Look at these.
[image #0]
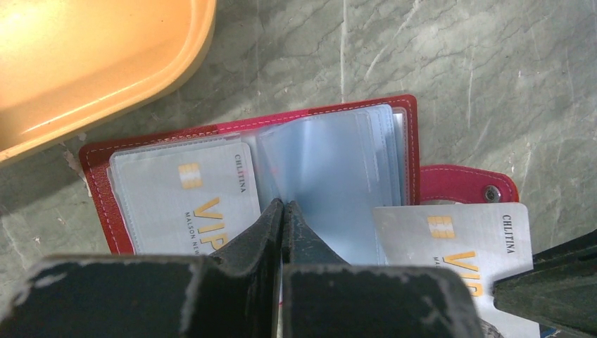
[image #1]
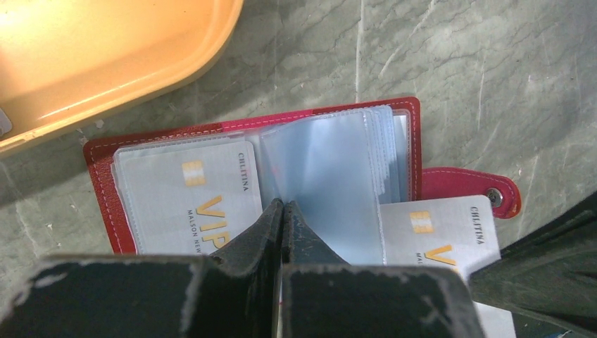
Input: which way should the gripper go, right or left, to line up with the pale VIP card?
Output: left
